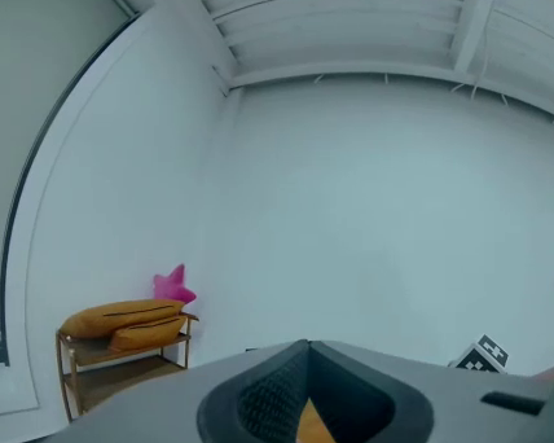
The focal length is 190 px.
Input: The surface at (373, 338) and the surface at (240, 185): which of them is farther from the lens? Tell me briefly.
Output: The surface at (240, 185) lies farther out.
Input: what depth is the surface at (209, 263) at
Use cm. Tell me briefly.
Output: Estimated at 131 cm.
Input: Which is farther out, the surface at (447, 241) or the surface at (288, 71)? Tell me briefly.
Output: The surface at (288, 71) is farther.
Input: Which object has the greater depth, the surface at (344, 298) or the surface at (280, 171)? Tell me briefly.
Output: The surface at (280, 171) is further.
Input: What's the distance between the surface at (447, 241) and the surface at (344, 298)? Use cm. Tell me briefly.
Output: It comes to 66 cm.
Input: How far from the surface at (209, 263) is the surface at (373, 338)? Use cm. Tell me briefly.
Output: 112 cm
